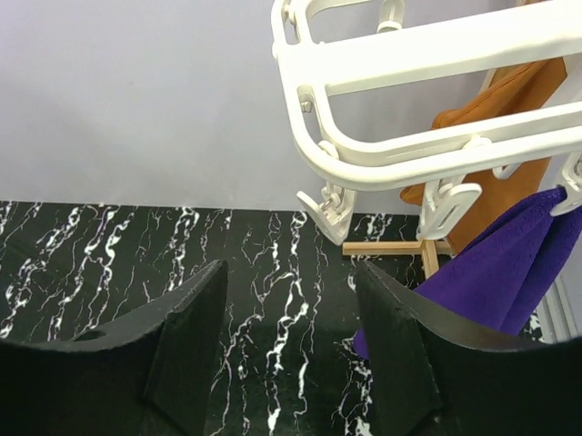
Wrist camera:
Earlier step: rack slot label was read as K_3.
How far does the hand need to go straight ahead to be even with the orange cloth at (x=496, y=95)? Approx. 0.174 m.
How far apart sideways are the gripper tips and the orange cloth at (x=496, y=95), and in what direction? 0.161 m to the right or so.
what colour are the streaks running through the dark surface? The streaks are white.
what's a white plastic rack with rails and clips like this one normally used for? It's normally used for hanging up laundry or clothes.
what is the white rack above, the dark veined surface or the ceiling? the dark veined surface
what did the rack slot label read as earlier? The rack slot label was read as K_3.
